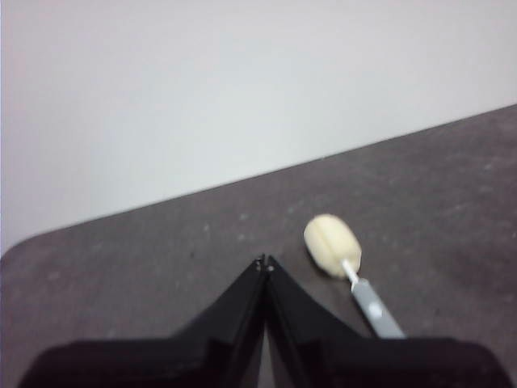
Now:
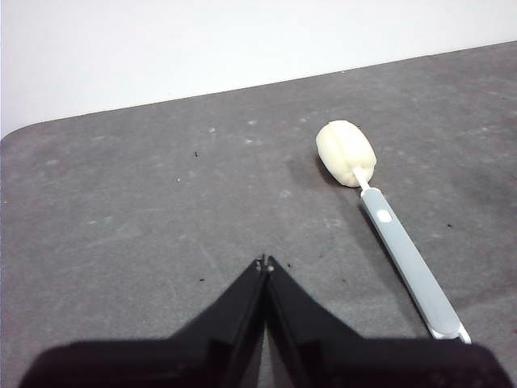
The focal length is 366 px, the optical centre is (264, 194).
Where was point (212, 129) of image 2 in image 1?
[207, 227]
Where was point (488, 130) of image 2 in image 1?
[461, 208]
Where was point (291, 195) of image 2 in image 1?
hidden
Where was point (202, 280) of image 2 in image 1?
out of view
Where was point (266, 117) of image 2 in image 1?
[256, 210]
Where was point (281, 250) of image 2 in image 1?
hidden
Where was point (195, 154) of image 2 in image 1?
[192, 255]
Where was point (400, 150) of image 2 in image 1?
[383, 236]
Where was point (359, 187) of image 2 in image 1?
[348, 280]
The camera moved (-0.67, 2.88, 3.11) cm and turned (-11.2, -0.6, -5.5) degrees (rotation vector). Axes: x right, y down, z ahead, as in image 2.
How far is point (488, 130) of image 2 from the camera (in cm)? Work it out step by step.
Same point in image 1: (461, 208)
Lens distortion: small
Corrected for the turn = (461, 208) rotated by (11.2, 0.6, 5.5) degrees = (468, 155)
Parallax in y = 155 − 130 = 25 px
Pixels from centre = 155 − 194 = -39 px
Depth = (focal length × move down − pixels from centre × move ahead) ÷ parallax = (366 × 2.88 − (-39) × 3.11) ÷ 25 = (1054.08 − (-121.29)) ÷ 25 = 1175.37 ÷ 25 = 47.0 cm
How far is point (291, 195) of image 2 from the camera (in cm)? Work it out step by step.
Same point in image 1: hidden, so can't triangulate
Depth ≈ 39.5 cm
